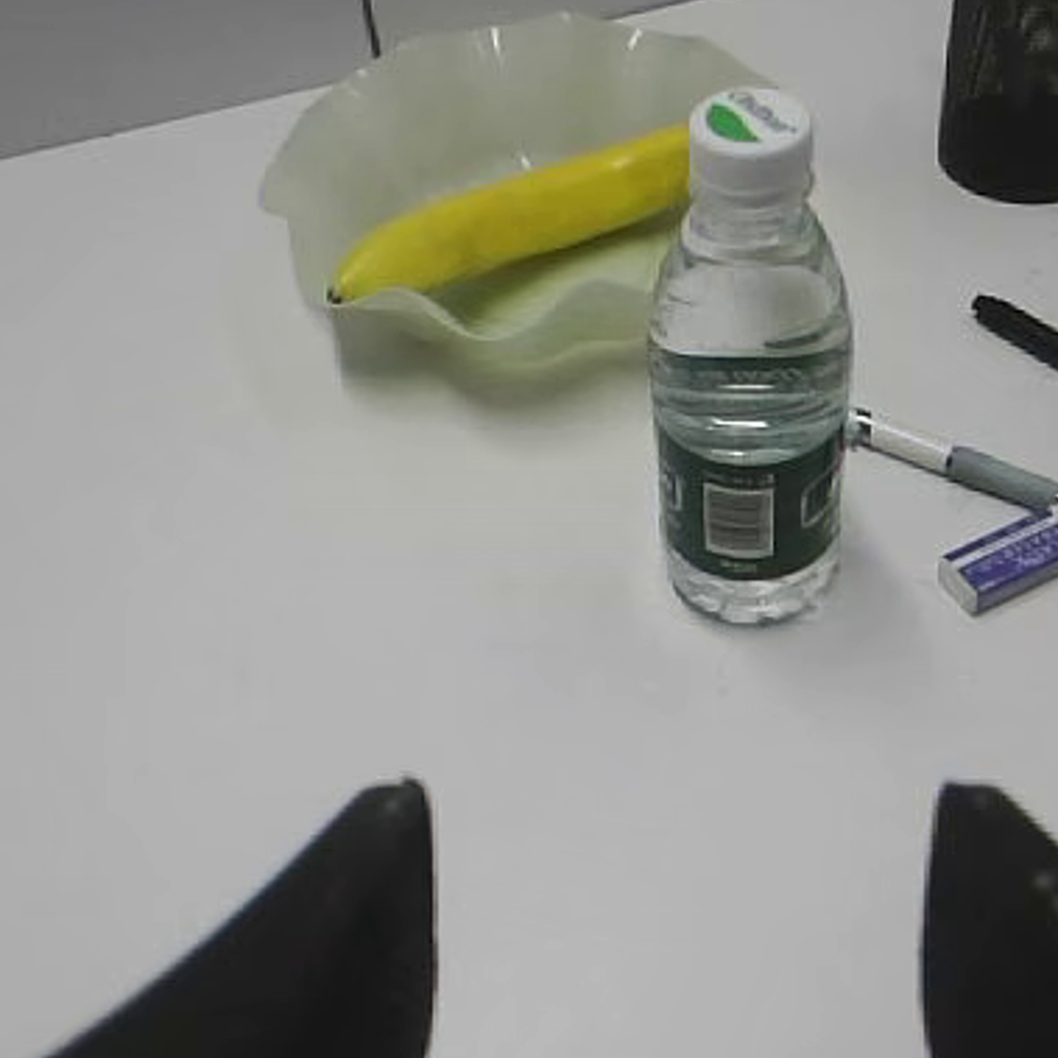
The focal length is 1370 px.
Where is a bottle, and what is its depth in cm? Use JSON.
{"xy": [752, 305], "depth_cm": 36.0}
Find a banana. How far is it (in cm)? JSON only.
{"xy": [548, 207], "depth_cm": 55.5}
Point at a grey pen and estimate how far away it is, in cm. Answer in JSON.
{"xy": [958, 464], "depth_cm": 48.1}
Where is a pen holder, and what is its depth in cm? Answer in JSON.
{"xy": [1051, 12], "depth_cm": 53.2}
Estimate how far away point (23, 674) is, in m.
0.451
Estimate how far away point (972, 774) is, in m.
0.405
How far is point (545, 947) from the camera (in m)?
0.376
